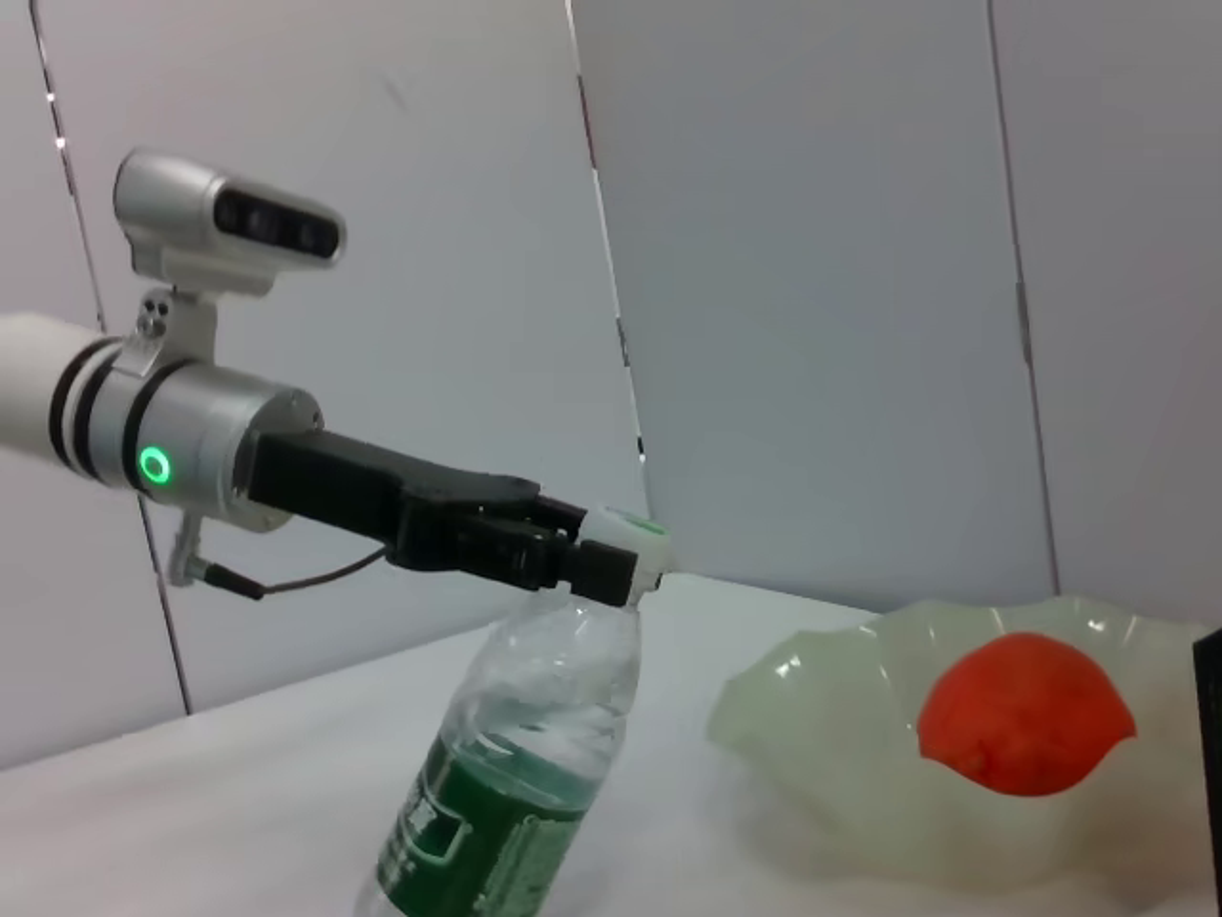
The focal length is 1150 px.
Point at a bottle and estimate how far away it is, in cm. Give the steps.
Pixel: (527, 744)
Edge pixels: (456, 696), (607, 769)
Size in the image = √((607 - 456)² + (769 - 696)²) = 168 px
Real size ≈ 5.5 cm
Distance = focal length · real size / size in the image = 1150 · 5.5 / 168 = 37.6 cm
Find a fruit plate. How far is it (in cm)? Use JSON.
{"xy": [821, 717], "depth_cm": 55.6}
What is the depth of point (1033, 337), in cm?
66.9
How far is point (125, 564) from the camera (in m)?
0.804
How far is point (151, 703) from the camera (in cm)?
81.5
